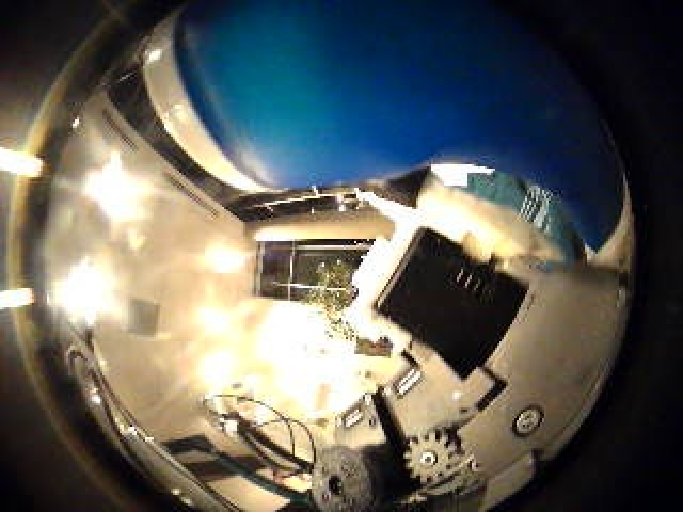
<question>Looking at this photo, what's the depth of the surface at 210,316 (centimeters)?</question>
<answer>about 227.1 cm</answer>
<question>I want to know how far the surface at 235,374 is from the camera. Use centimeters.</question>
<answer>about 232.9 cm</answer>
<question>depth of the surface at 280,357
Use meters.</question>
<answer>about 2.527 m</answer>
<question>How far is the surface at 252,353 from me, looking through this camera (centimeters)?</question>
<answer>about 261.2 cm</answer>
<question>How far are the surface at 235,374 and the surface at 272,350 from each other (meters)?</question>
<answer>about 1.028 m</answer>
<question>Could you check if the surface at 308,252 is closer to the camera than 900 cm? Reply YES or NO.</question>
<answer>YES</answer>
